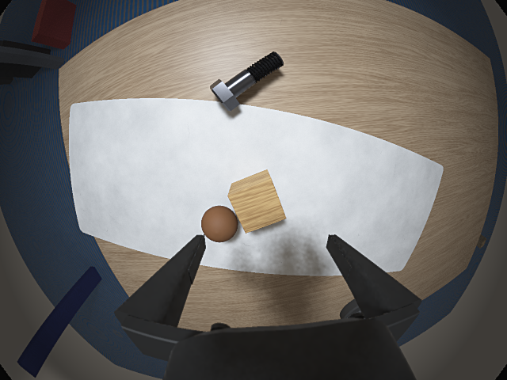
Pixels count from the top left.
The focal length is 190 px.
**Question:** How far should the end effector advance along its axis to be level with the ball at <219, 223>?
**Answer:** 7.9 centimeters.

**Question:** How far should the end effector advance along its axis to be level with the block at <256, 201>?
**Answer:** 7.4 centimeters.

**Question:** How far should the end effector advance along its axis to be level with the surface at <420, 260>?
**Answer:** 13.1 centimeters.

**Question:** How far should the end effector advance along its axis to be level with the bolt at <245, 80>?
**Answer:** 9.1 centimeters.

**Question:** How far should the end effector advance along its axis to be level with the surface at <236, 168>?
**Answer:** 11.8 centimeters.

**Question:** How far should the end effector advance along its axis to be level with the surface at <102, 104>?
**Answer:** 11.3 centimeters.

